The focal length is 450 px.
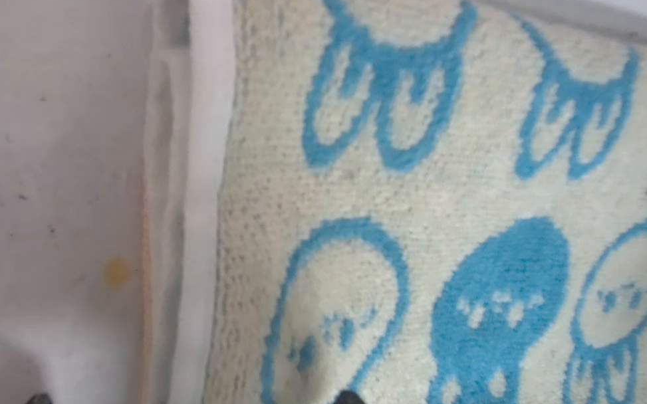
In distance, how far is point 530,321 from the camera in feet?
0.49

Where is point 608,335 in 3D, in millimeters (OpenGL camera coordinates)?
(84, -38, -175)

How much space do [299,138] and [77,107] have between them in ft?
0.14

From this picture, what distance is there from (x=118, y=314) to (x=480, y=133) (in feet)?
0.29

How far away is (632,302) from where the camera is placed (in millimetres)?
177

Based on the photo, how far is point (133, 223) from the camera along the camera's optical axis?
8.9cm

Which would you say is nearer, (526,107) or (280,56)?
(280,56)

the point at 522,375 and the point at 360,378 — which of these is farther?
the point at 522,375

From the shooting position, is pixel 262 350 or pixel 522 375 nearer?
pixel 262 350

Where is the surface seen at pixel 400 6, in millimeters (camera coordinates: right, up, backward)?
(14, 36, -92)

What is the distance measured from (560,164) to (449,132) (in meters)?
0.04

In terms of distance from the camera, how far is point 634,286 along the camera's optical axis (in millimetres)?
175

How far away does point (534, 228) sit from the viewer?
136 millimetres

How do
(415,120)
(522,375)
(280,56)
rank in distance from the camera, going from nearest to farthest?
(280,56) < (415,120) < (522,375)

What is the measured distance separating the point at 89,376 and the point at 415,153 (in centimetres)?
8.5

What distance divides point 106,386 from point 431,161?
87mm

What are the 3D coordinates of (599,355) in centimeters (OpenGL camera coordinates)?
(8.2, -4.4, -17.5)

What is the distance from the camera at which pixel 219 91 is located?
7.4 centimetres

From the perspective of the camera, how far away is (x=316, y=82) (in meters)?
0.08

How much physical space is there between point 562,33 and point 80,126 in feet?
0.37

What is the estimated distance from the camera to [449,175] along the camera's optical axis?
11.1 centimetres

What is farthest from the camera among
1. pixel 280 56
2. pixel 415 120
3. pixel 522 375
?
pixel 522 375

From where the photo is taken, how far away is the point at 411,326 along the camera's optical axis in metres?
0.12
